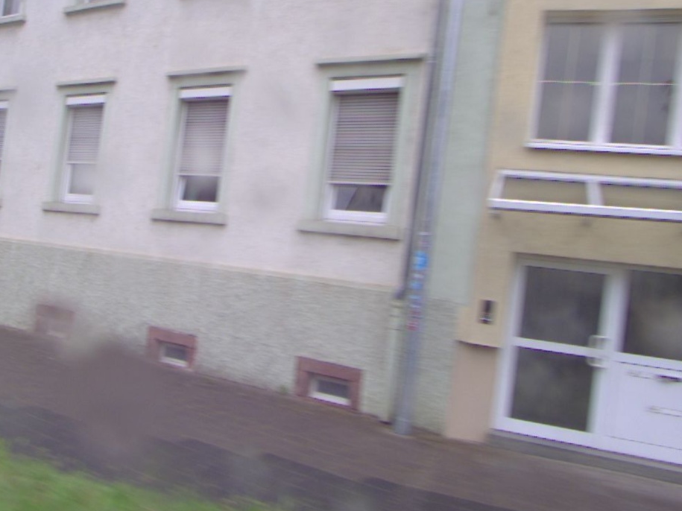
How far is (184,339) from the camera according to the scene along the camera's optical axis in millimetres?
10507

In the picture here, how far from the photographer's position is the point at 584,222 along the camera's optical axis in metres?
8.44

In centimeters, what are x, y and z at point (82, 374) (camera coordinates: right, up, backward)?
(-323, -144, -881)

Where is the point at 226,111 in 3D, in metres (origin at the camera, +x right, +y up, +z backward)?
(-1.70, 2.05, -10.78)

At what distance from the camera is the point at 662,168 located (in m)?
8.29

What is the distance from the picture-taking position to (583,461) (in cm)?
821

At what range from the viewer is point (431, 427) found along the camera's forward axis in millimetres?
8740

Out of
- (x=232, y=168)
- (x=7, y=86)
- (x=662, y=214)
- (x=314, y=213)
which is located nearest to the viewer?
(x=662, y=214)

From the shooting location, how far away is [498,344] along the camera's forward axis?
336 inches

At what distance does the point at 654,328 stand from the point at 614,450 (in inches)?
51.4

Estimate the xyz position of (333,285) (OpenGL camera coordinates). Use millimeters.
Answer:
(-120, -368, -9467)

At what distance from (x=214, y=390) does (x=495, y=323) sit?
3431 millimetres

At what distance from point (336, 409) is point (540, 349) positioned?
2.46 meters

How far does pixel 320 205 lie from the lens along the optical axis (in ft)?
32.2

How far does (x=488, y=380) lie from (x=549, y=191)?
2.11 meters

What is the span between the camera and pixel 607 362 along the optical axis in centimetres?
851

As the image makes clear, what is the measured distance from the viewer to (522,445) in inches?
330

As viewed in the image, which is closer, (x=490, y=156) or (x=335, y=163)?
(x=490, y=156)

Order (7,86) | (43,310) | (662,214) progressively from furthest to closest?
(7,86) → (43,310) → (662,214)

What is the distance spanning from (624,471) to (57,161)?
9.55 metres

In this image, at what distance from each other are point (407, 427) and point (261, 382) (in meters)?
2.31

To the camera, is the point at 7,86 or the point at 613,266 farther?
the point at 7,86
